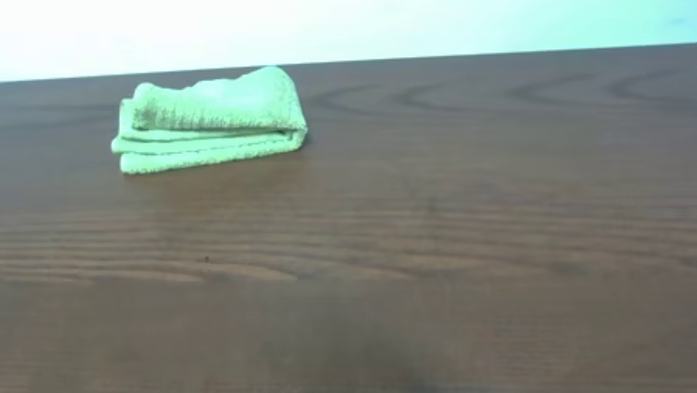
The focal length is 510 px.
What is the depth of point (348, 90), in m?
0.523
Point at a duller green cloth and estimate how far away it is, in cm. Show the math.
Pixel: (216, 121)
Edges: (119, 132), (299, 105)
Span in pixels = √((299 − 119)² + (132 − 105)²) = 182 px
Actual span ≈ 15.9 cm
Distance = focal length × actual span / span in pixels = 510 × 15.9 / 182 = 44.6 cm
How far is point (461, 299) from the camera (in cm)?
30.5
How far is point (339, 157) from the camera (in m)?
0.431
